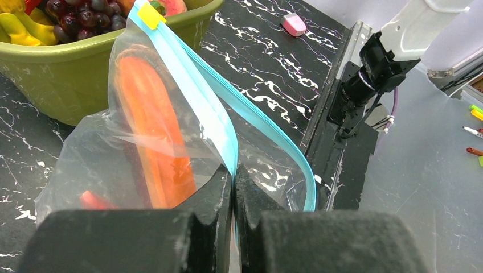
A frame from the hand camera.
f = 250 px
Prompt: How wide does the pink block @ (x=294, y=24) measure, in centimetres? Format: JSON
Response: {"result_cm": 6.3}

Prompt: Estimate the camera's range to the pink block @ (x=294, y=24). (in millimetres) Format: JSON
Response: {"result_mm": 566}

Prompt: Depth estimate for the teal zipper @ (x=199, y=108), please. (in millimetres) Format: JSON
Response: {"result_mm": 122}

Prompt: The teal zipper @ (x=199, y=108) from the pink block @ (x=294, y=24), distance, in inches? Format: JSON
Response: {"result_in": 20.9}

